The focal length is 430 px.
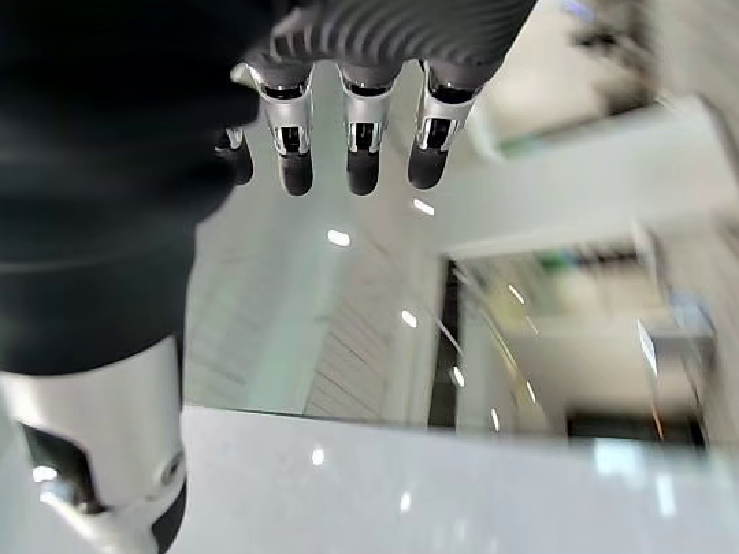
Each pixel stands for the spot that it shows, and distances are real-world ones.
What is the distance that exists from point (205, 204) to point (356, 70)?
0.075 m

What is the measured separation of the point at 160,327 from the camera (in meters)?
0.070

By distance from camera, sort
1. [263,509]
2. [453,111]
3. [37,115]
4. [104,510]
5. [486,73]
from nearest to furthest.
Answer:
[37,115] → [104,510] → [486,73] → [453,111] → [263,509]

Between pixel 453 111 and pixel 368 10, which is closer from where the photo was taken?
pixel 368 10

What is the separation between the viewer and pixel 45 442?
6.6 centimetres

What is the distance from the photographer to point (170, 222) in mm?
60

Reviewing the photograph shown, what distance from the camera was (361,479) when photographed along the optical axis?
675 millimetres

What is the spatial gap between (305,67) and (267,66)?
15 millimetres

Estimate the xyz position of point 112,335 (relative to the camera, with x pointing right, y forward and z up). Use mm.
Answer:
(-39, 63, -9)

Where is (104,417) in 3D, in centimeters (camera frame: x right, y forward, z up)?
(-4.4, 6.8, -2.4)

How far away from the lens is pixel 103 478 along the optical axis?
0.235 feet

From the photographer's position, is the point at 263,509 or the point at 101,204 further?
the point at 263,509

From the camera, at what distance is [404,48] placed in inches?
3.52

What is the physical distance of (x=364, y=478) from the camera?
0.674 metres

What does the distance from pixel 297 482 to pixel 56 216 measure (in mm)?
769

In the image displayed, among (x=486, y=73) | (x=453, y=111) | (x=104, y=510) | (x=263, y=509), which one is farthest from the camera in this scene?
(x=263, y=509)

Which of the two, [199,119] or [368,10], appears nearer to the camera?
[199,119]

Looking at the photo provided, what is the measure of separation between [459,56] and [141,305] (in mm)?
81

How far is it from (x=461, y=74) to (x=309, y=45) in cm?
4.2

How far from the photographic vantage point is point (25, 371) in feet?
0.195

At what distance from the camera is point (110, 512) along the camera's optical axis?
0.075 m

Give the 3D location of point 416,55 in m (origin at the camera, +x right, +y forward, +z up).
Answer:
(0.010, 0.092, 0.047)

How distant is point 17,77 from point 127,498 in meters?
0.071
